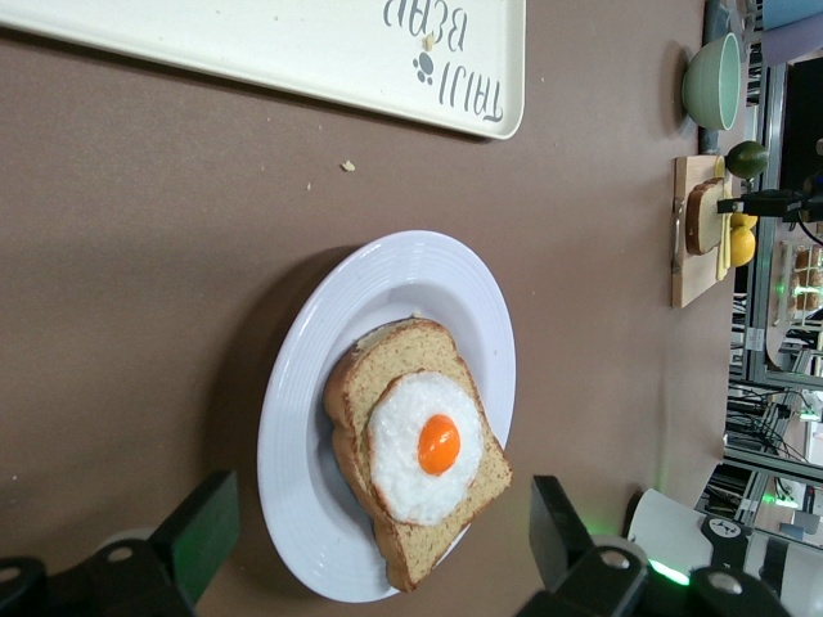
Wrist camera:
Prompt: Would a straight approach by the gripper miss the egg slice seen at (425, 423) by more than 0.87 centimetres?
[1] No
[2] Yes
Response: 2

Prompt: To put the plate seen at (421, 273) at the egg slice seen at (425, 423), which way in the frame must it move? Choose up or down.
[1] down
[2] up
Response: 1

Prompt: Is the claw hovering to the left of the tray seen at (441, 63)?
[1] No
[2] Yes
Response: 2

Prompt: What vertical direction in the picture is the tray seen at (441, 63) from the egg slice seen at (425, 423), up or down?
[1] up
[2] down
Response: 1

